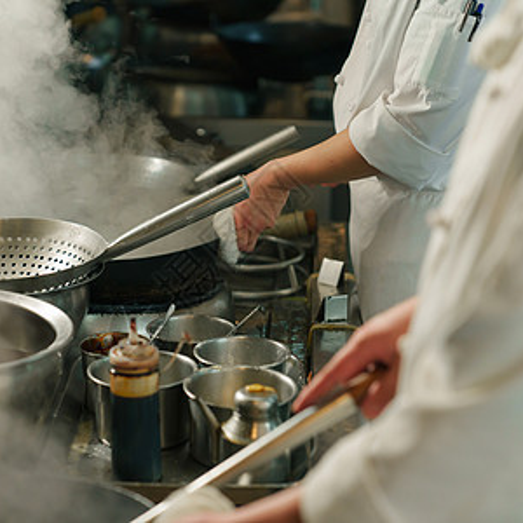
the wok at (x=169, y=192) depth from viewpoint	208.8 cm
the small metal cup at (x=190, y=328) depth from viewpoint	173.1 cm
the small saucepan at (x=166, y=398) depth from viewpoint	149.8 cm
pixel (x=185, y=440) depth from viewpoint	152.5 cm
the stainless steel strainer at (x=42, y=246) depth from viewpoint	173.1 cm
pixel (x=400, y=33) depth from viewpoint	181.9 cm
